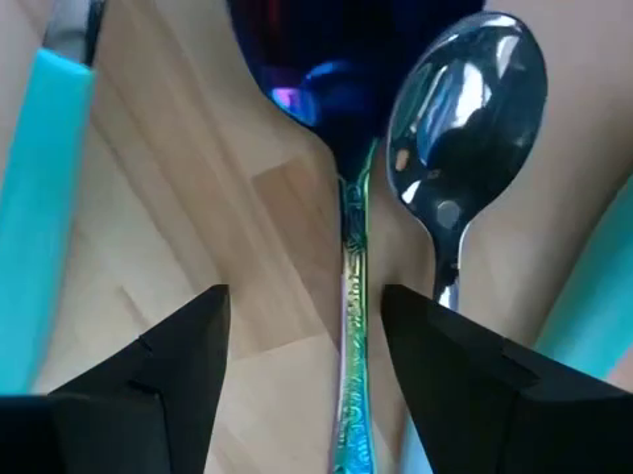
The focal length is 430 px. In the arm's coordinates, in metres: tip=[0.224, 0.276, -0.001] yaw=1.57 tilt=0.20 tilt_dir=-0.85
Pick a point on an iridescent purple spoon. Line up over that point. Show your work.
Iridescent purple spoon: pixel (348, 237)
Spot straight below the gripper: (320, 310)
Offset right in the picture ~ 0.006 m
Offset up in the picture ~ 0.022 m
Picture right, in the arm's axes = (cos(yaw), sin(yaw)) = (cos(1.57), sin(1.57)) = (0.001, 1.000)
Picture up, in the arm's axes = (-sin(yaw), cos(yaw)) = (-1.000, 0.001)
Move = offset right * picture right + offset up * picture up = 0.006 * (0.001, 1.000) + 0.022 * (-1.000, 0.001) = (-0.022, 0.006) m
Target = tip + move = (0.224, 0.276) + (-0.022, 0.006) = (0.202, 0.282) m
Length of the move = sqrt((-0.022)**2 + 0.006**2) = 0.023 m
Lined up to begin with (within 0.02 m)? 0.023 >= 0.02, so no
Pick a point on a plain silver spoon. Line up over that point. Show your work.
Plain silver spoon: pixel (458, 119)
Spot straight below the gripper: (320, 310)
Offset right in the picture ~ 0.024 m
Offset up in the picture ~ 0.050 m
Picture right, in the arm's axes = (cos(yaw), sin(yaw)) = (cos(1.57), sin(1.57)) = (0.001, 1.000)
Picture up, in the arm's axes = (-sin(yaw), cos(yaw)) = (-1.000, 0.001)
Move = offset right * picture right + offset up * picture up = 0.024 * (0.001, 1.000) + 0.050 * (-1.000, 0.001) = (-0.050, 0.024) m
Target = tip + move = (0.224, 0.276) + (-0.050, 0.024) = (0.174, 0.300) m
Length of the move = sqrt((-0.050)**2 + 0.024**2) = 0.055 m
Lined up to begin with (within 0.02 m)? 0.055 >= 0.02, so no
